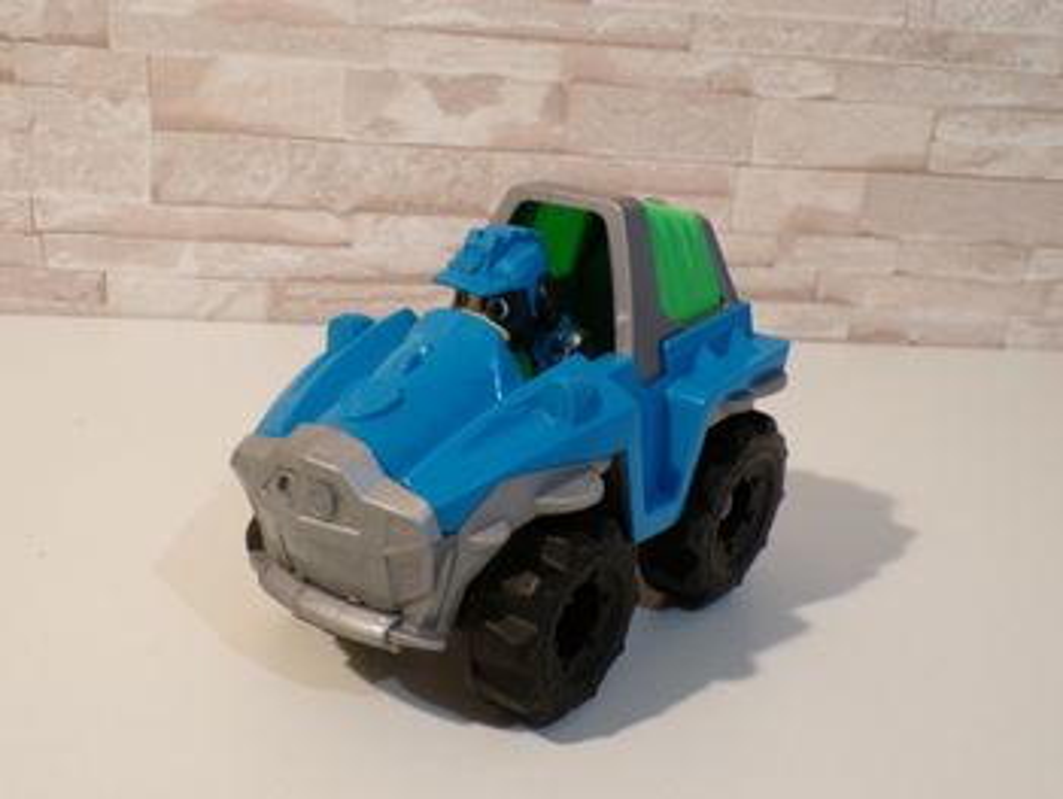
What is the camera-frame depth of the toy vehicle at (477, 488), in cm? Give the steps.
Opposite edges: (258, 582), (717, 235)
Real span across the view ≈ 18.2 cm
Apparent span = √((717 - 258)² + (582 - 235)²) = 575 px
Focal length ≈ 1140 px
Depth = focal length × real span / apparent span = 1140 × 18.2 / 575 = 36.1 cm
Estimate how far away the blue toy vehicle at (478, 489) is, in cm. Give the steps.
Opposite edges: (264, 590), (719, 241)
Real span across the view ≈ 18.1 cm
Apparent span = √((719 - 264)² + (590 - 241)²) = 573 px
Depth = focal length × real span / apparent span = 1140 × 18.1 / 573 = 36.0 cm
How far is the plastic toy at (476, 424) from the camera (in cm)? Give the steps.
Opposite edges: (265, 593), (725, 259)
Real span across the view ≈ 18.0 cm
Apparent span = √((725 - 265)² + (593 - 259)²) = 568 px
Depth = focal length × real span / apparent span = 1140 × 18.0 / 568 = 36.1 cm
